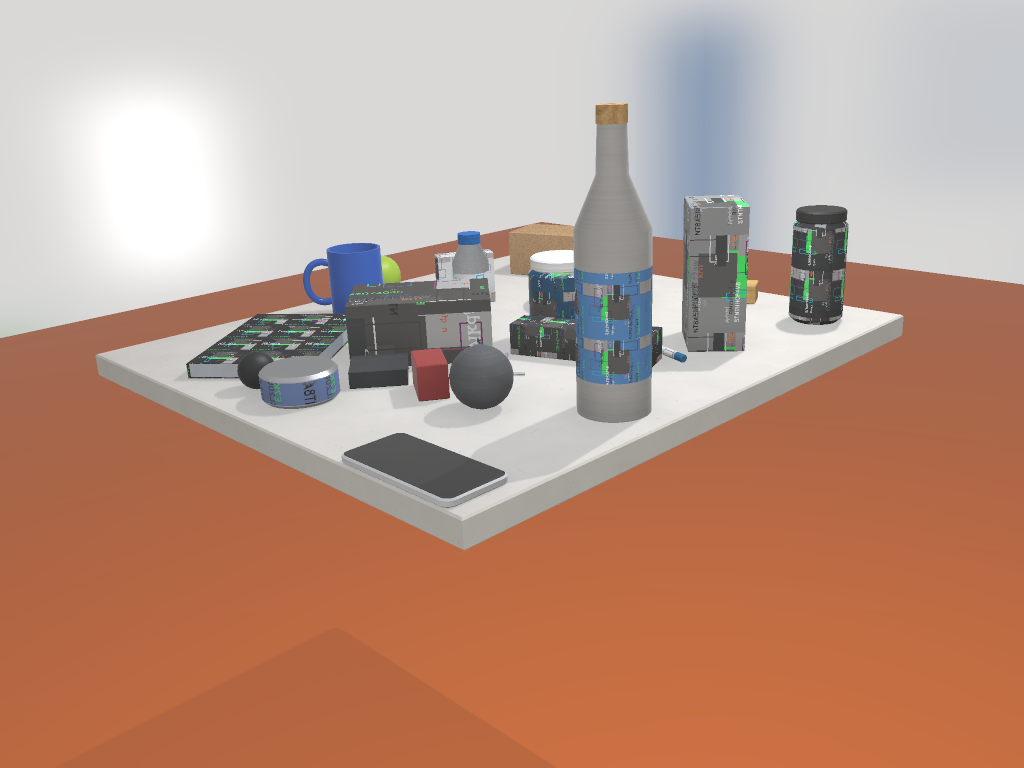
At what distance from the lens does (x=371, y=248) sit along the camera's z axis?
4.634 feet

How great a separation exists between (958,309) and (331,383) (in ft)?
14.383

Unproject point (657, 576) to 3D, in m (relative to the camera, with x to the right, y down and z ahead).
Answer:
(0.370, 0.490, 2.521)

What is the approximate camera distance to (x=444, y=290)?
1.204 meters

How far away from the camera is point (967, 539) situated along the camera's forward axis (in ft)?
8.647

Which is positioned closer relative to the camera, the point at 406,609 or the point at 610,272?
the point at 610,272

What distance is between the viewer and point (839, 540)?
2659 millimetres

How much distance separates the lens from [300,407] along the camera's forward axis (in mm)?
1051

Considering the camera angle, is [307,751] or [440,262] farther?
[307,751]

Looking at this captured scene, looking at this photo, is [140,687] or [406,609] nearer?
[140,687]

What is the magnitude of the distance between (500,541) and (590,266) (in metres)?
1.881

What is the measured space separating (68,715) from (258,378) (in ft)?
4.507

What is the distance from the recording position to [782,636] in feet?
7.377

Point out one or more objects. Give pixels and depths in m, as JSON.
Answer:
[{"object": "ball", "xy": [252, 368], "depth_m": 1.095}, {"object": "box", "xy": [378, 370], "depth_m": 1.103}]

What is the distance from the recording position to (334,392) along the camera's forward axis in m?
1.071

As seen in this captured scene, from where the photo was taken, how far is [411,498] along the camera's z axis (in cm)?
83.8

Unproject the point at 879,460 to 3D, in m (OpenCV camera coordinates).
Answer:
(1.164, 0.242, 3.139)

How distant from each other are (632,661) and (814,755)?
1.455 ft
